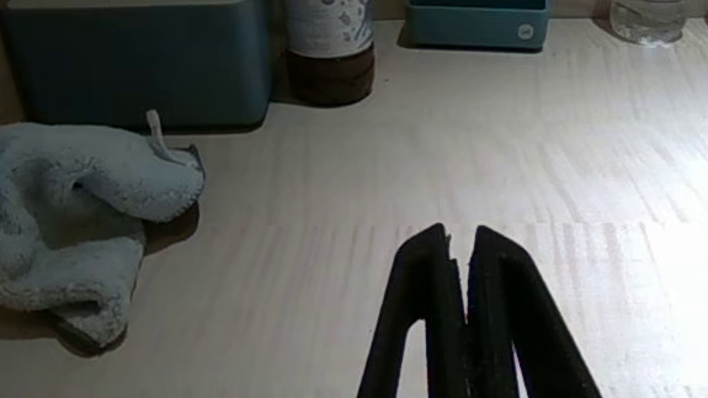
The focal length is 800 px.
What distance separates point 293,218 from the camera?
47.2 centimetres

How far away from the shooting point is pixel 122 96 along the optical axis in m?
0.547

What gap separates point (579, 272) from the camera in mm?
421

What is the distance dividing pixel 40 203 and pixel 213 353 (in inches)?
4.76

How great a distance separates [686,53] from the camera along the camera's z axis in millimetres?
655

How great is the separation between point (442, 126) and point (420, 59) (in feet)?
0.382

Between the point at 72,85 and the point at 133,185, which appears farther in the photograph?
the point at 72,85

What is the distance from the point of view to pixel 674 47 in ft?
2.183

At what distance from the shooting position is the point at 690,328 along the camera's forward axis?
1.255 ft

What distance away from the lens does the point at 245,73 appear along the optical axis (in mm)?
539

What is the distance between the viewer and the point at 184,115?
1.816 feet

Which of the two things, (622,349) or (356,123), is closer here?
(622,349)

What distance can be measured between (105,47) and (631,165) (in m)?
0.344

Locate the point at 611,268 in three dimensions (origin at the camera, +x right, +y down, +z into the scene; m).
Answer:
(0.139, 0.037, 0.424)

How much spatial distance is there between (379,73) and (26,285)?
1.096ft

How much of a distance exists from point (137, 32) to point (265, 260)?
0.183m

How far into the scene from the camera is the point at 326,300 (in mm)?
410

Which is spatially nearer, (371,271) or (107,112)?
(371,271)

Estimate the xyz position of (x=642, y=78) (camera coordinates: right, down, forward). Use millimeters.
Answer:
(221, -91, 618)

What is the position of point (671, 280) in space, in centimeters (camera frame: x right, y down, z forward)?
(16.8, 4.3, 41.4)

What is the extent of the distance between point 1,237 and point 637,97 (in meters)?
0.438
